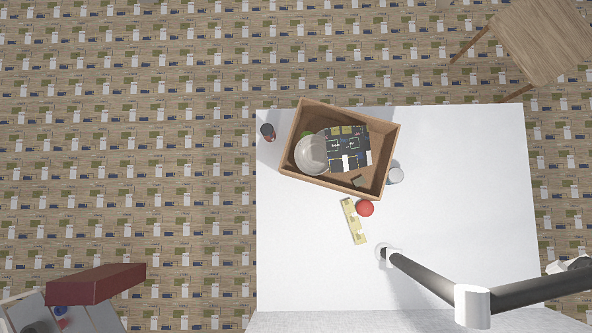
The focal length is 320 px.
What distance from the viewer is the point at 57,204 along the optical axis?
79.87 inches

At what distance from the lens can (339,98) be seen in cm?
207.1

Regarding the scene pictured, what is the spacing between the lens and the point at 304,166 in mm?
1286

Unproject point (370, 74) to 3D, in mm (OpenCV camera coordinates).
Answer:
(492, -601, 2085)

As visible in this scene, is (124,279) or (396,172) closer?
(396,172)

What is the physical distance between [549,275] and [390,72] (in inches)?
64.54

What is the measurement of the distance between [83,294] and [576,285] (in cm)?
181.0

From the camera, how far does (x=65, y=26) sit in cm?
217.3

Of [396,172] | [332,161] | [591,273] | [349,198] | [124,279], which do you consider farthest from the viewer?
[124,279]

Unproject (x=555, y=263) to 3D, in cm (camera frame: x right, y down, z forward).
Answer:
(82.9, 30.9, 101.3)

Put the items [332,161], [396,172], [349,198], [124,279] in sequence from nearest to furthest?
[332,161]
[396,172]
[349,198]
[124,279]

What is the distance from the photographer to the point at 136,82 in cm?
211.4

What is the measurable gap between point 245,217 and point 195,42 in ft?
3.987

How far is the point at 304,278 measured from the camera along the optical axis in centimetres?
131.2

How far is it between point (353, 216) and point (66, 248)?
1.840 metres

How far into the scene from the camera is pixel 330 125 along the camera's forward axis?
1.383 m

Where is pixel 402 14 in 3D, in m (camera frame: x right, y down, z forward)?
(0.711, -1.021, 2.130)

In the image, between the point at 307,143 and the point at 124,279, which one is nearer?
the point at 307,143

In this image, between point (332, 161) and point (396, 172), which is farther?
point (396, 172)

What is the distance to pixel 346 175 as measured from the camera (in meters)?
1.356

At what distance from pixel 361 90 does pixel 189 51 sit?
117.9 centimetres

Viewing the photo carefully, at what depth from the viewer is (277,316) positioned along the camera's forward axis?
123.5 cm

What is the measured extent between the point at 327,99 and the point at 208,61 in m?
0.833
